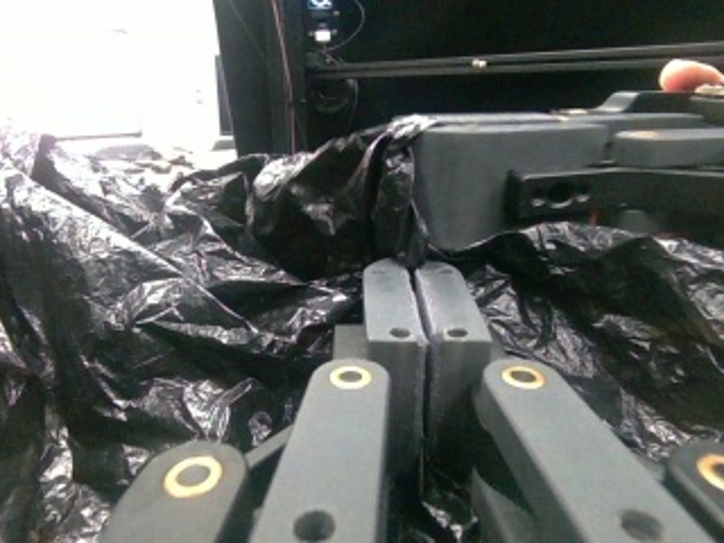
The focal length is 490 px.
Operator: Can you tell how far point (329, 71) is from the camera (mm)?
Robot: About 1473 mm
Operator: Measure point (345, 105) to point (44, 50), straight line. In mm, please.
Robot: About 947 mm
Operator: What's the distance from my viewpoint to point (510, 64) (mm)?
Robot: About 1127 mm
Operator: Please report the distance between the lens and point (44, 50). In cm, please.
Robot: About 150.0 cm
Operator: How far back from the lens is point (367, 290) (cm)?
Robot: About 9.7 cm
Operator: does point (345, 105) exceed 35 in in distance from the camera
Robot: Yes
